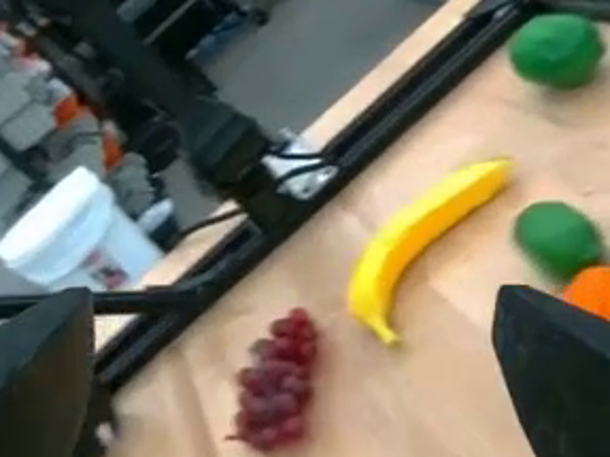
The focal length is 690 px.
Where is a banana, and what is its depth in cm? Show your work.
Location: (475, 181)
Opposite edges: (362, 322), (469, 166)
Size in the image = sqrt((469 - 362)^2 + (322 - 166)^2) = 189 px
True size: about 16.7 cm
Depth = focal length * true size / size in the image = 690 * 16.7 / 189 = 61.0 cm
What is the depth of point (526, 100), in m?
0.657
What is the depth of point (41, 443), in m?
0.084
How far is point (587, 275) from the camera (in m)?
0.423
